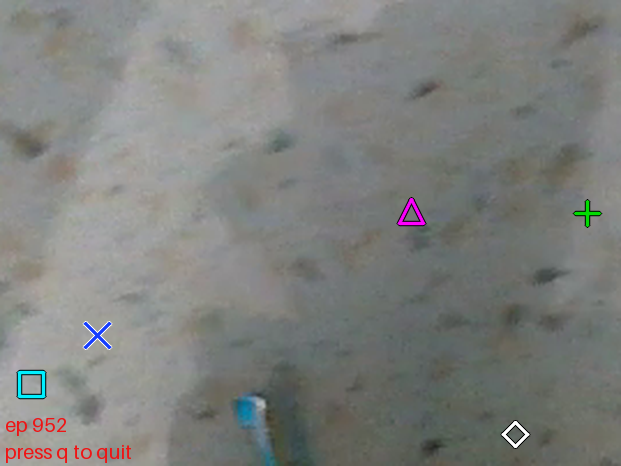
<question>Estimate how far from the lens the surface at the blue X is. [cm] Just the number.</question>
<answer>9.2</answer>
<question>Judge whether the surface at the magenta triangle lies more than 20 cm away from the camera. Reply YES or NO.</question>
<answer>NO.</answer>
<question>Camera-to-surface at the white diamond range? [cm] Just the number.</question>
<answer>8.8</answer>
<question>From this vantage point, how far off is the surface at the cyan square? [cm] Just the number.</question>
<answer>9.4</answer>
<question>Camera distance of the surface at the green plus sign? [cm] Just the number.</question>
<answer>8.4</answer>
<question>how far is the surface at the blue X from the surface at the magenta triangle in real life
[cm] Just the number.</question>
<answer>3.4</answer>
